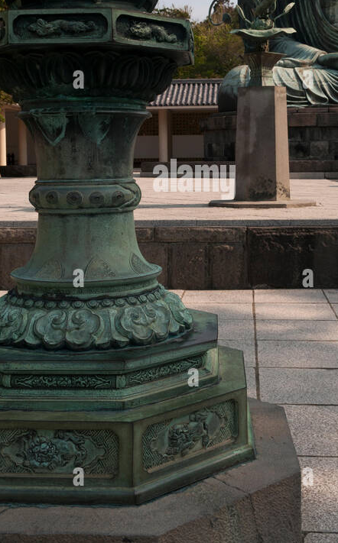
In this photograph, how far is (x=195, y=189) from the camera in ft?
36.7

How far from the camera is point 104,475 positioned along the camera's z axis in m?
1.85

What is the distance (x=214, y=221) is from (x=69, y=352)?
12.1 ft

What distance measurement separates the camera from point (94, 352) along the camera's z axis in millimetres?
1978

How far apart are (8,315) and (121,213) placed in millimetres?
449

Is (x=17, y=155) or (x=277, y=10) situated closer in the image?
(x=277, y=10)

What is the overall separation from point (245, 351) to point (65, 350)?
2.02m

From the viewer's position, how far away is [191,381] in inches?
80.0

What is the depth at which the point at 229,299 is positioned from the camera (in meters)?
5.22

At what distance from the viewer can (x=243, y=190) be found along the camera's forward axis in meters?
7.88

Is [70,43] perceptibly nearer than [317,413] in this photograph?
Yes

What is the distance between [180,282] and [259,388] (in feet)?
7.87

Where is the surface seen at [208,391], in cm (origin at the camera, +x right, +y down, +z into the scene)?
(11, 33, 203)

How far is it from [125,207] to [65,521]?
0.89 metres

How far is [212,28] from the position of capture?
1350 inches

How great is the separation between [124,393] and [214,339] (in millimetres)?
361

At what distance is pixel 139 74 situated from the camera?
6.79 feet

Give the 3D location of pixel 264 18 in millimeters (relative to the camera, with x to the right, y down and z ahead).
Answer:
(1136, -2998, 8294)

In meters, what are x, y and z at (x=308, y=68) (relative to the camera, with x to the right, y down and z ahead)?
(2.94, -4.29, 14.82)

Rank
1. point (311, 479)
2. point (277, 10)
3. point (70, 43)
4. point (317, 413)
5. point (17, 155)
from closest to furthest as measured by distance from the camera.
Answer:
point (70, 43) → point (311, 479) → point (317, 413) → point (277, 10) → point (17, 155)

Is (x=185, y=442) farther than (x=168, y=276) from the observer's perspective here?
No

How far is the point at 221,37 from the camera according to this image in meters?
32.6

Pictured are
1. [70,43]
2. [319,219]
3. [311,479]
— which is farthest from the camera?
[319,219]
